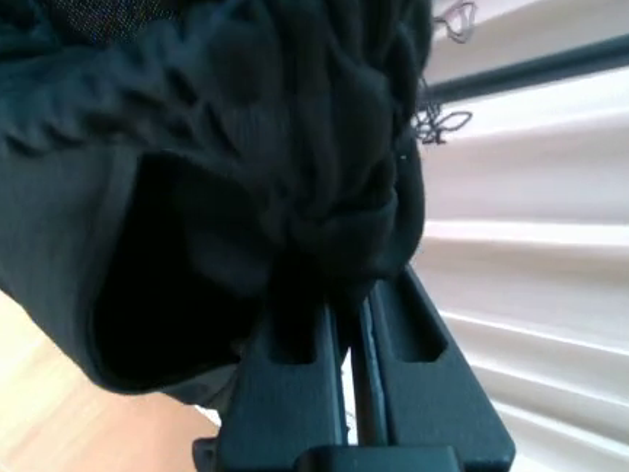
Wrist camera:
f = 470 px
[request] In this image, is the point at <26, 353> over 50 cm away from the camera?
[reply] yes
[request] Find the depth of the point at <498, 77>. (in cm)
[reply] 39.0
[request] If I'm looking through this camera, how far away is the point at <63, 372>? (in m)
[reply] 1.038
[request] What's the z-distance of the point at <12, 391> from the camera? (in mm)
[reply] 974
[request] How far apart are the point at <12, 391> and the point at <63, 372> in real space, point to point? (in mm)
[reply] 104
